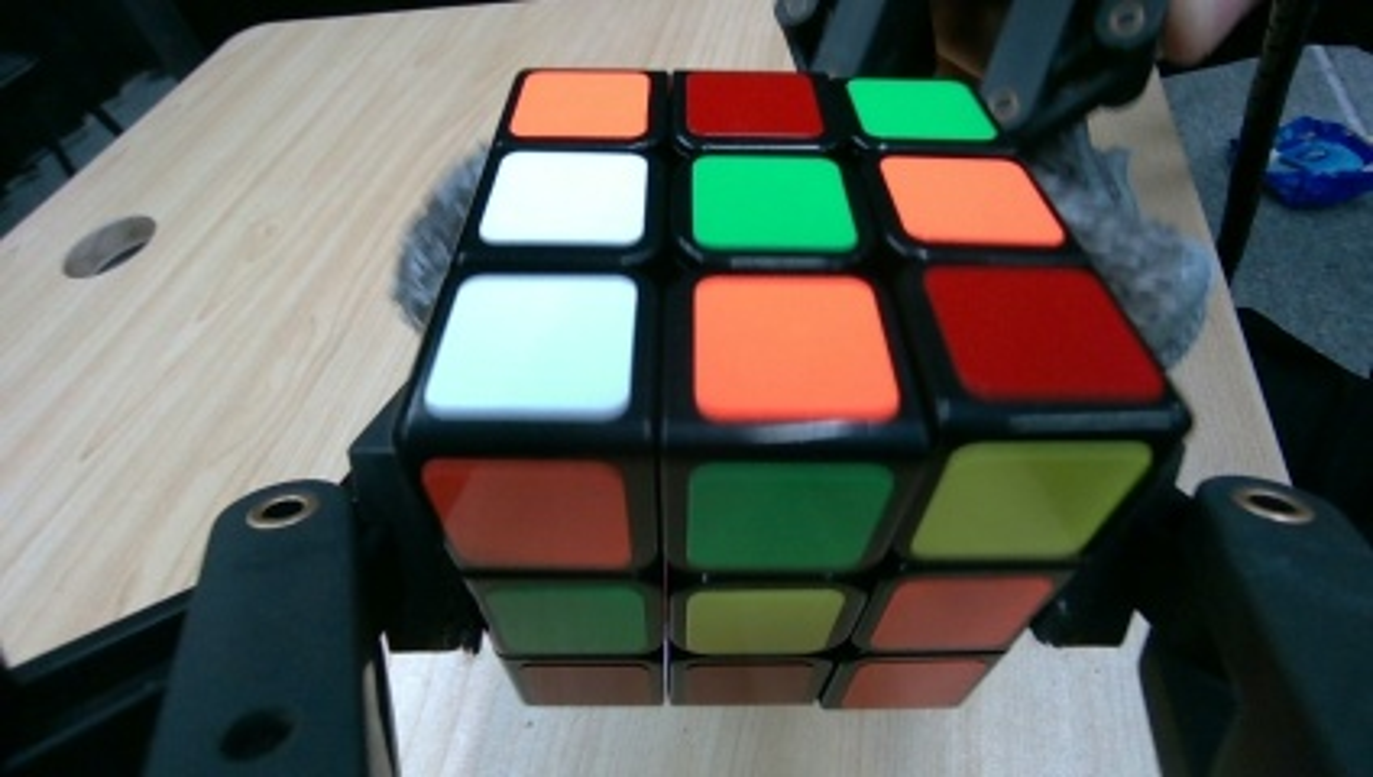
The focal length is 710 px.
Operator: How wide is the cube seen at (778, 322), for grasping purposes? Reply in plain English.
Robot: To grasp the cube seen at (778, 322), the gripper must open about 63 millimetres.
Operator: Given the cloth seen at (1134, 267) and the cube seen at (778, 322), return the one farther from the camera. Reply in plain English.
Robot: When the cloth seen at (1134, 267) and the cube seen at (778, 322) are compared by camera distance, the farther is the cloth.
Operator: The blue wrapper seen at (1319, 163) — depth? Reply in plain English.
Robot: The blue wrapper seen at (1319, 163) lies at roughly 1187 millimetres from the camera.
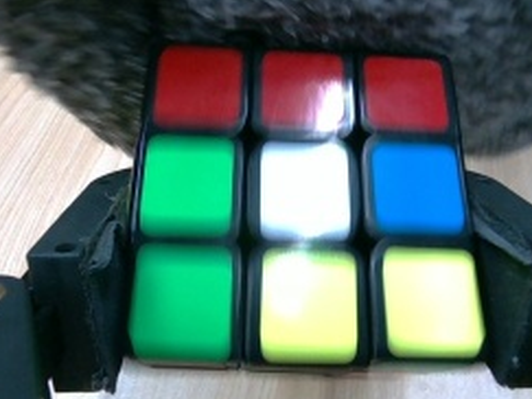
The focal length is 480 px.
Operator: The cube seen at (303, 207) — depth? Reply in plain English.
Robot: The cube seen at (303, 207) lies at roughly 80 millimetres from the camera.
